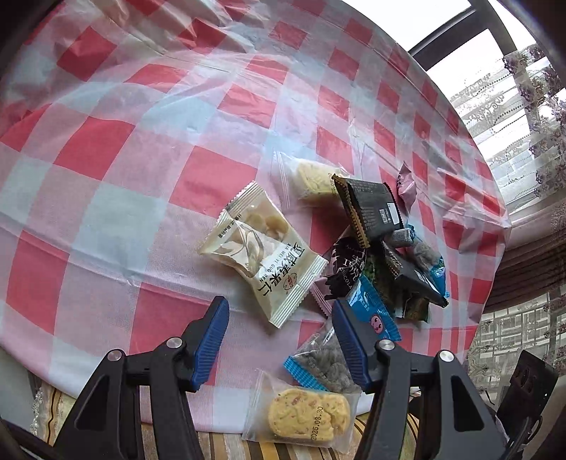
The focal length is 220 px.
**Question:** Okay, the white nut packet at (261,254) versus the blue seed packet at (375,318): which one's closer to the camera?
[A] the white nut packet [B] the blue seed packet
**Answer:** A

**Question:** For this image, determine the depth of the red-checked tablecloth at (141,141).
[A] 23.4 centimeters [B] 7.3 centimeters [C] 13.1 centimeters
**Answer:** C

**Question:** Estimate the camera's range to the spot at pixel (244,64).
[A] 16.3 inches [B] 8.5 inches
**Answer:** B

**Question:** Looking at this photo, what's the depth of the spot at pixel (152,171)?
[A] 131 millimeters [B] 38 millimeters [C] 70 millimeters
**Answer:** A

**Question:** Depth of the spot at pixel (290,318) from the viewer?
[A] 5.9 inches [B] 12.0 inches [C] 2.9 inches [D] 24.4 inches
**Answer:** A

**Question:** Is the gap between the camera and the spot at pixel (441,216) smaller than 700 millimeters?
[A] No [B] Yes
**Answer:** B

